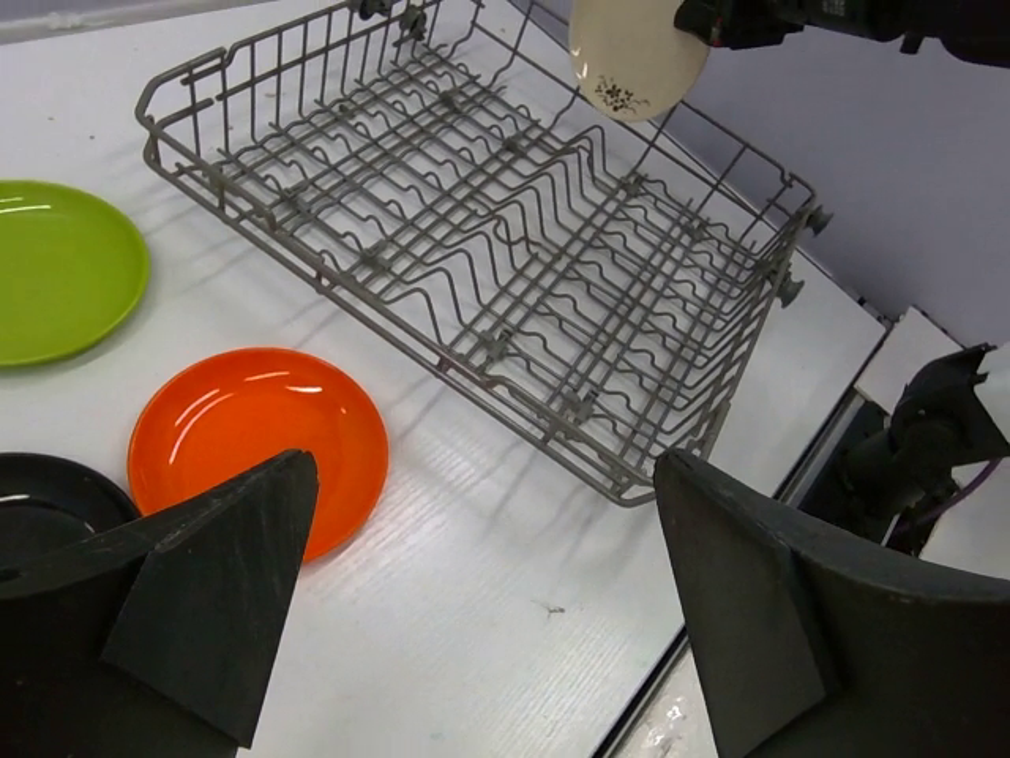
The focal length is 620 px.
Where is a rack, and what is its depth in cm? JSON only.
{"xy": [579, 275], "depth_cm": 56.5}
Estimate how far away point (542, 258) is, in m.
0.568
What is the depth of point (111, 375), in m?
0.390
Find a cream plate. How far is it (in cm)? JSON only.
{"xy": [636, 63], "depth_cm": 54.6}
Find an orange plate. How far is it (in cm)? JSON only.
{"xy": [243, 406], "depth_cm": 40.2}
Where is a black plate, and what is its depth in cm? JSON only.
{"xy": [57, 501], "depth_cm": 33.6}
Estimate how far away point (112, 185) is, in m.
0.463
